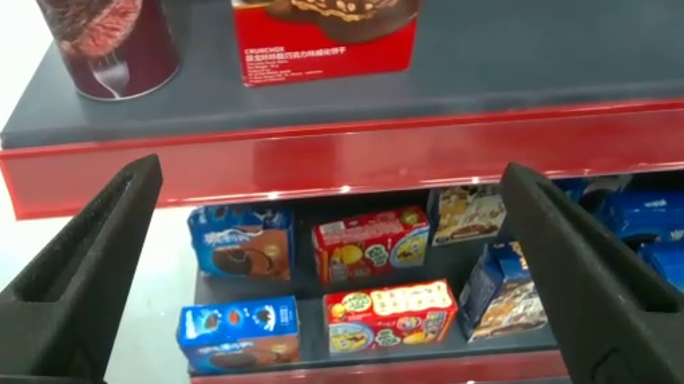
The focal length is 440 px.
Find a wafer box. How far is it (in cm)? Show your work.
Location: (327, 6)
Edges: (236, 20), (415, 20)
Span in pixels = 415 − 236 = 179 px
Real span ≈ 9.4 cm
Distance = focal length × real span ÷ span in pixels = 440 × 9.4 ÷ 179 = 23.1 cm
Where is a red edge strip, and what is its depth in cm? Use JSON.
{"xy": [305, 161], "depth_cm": 24.0}
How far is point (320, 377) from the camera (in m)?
0.546
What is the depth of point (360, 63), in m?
0.248
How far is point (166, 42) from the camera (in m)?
0.252
